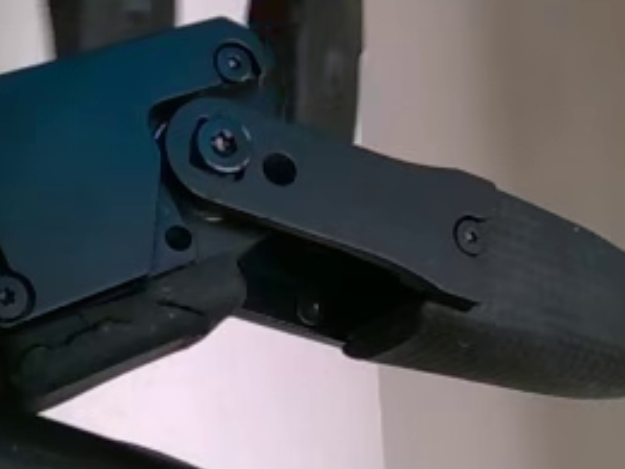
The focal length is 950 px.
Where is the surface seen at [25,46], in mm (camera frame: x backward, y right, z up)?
(-345, -105, 68)

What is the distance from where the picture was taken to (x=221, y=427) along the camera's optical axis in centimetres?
45.3

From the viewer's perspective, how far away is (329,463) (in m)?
0.604

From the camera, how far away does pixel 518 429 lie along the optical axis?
792mm

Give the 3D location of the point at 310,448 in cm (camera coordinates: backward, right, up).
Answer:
(-57.2, -0.2, -13.2)

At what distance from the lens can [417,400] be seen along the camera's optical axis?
808 millimetres

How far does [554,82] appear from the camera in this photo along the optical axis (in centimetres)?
95.5

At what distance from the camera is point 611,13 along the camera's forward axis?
979 millimetres

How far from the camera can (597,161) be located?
0.900 metres

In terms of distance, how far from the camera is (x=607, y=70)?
3.102 feet

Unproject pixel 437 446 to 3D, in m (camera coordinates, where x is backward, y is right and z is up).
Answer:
(-0.789, 0.105, -0.179)

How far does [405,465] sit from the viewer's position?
781mm
